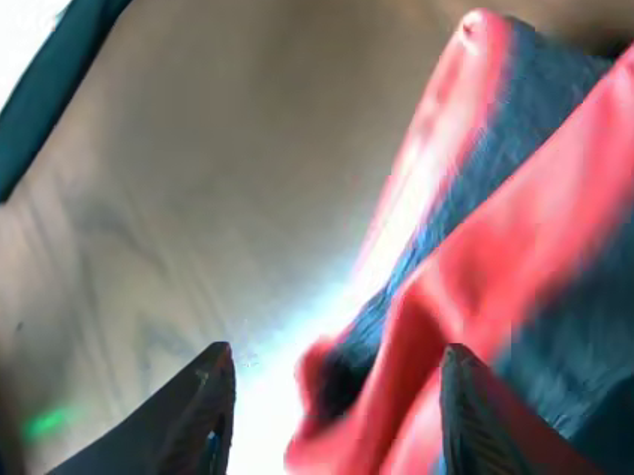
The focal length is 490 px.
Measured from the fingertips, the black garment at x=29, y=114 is 31.3 cm away.
